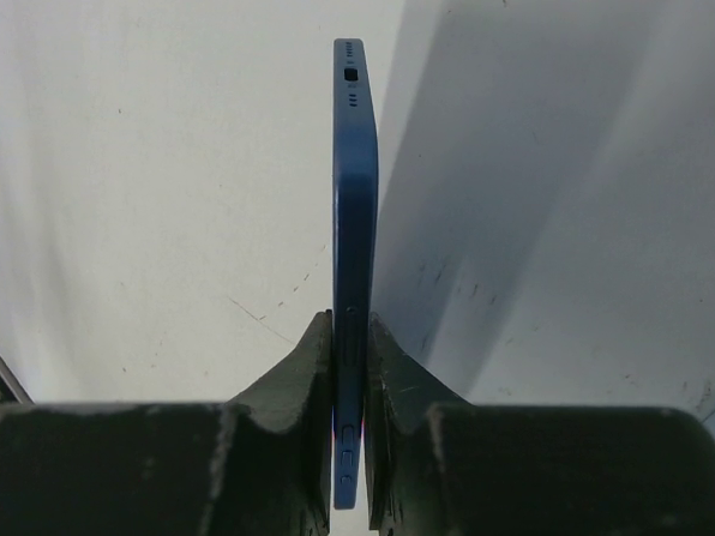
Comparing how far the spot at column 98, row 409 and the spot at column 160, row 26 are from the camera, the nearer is the spot at column 98, row 409.
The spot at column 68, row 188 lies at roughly 14.8 inches from the camera.
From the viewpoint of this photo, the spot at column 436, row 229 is 6.8 inches away.
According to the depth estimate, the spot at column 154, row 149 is 11.1 inches from the camera.
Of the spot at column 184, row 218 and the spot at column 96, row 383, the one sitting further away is the spot at column 96, row 383.
